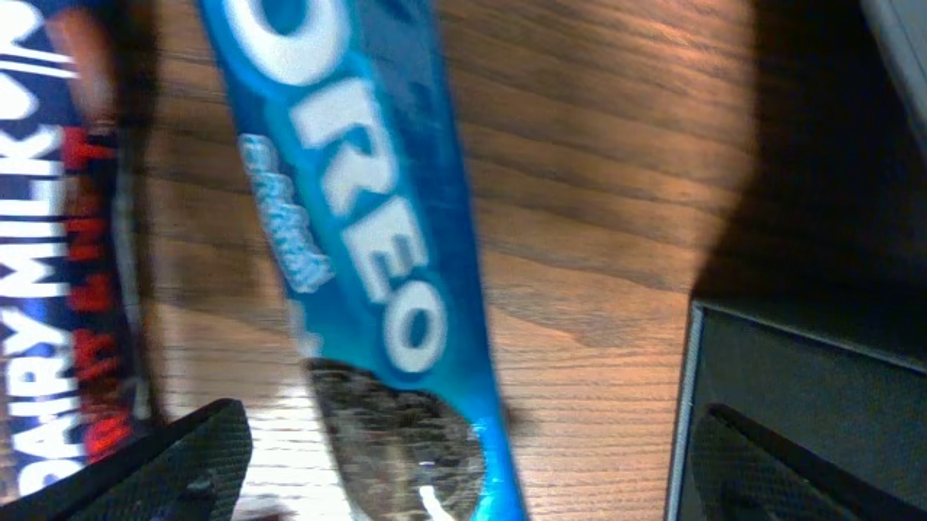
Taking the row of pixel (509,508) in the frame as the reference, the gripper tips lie above it.
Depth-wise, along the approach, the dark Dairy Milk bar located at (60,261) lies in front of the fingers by 8 millimetres.
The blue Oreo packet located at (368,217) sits 88 millimetres from the camera.
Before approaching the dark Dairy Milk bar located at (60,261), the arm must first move 76 millimetres to the left and 34 millimetres up.
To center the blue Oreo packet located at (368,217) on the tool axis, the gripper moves 17 millimetres to the left and 41 millimetres up.
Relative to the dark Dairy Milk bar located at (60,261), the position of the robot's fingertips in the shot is lower.
